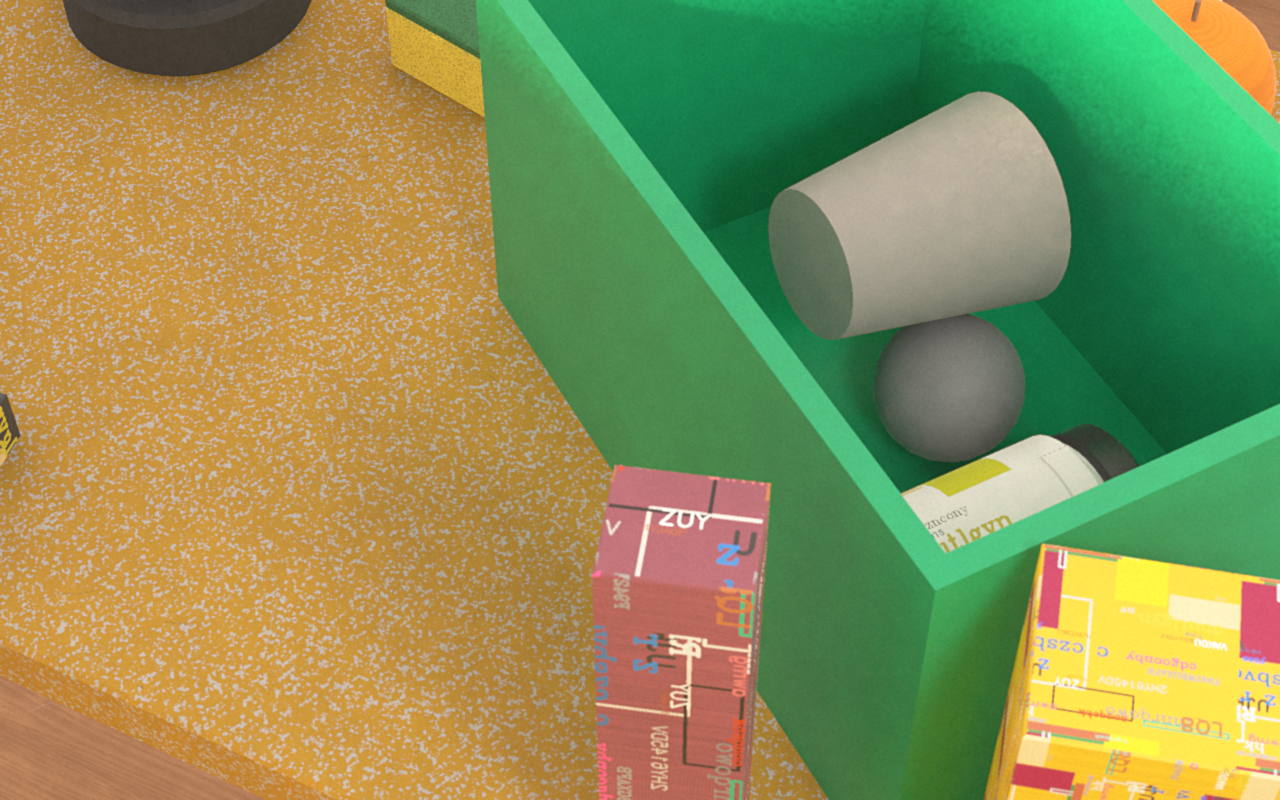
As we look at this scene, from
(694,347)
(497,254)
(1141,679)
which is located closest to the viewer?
(1141,679)

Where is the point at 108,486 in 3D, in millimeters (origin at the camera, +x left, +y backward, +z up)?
(202, -854, -33)

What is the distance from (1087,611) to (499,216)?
34.7 cm

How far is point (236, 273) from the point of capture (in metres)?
0.925

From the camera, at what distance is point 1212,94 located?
74.6cm

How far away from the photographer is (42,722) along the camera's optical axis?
1873 millimetres

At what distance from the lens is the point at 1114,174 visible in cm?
81.9

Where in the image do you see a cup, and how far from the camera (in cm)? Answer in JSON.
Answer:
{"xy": [925, 224], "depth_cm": 78.7}

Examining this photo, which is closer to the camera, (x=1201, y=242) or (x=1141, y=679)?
(x=1141, y=679)

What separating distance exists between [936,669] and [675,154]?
30.8 cm

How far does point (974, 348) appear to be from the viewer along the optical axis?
0.819 metres

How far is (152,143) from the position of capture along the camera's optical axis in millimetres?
974

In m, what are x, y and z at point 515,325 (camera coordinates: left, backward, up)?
(0.050, -0.906, 0.030)

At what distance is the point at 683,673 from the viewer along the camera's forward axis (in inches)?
25.07

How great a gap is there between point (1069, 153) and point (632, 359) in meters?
0.191

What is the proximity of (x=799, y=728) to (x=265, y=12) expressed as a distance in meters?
0.424

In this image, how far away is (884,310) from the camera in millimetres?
794

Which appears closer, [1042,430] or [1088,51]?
[1088,51]
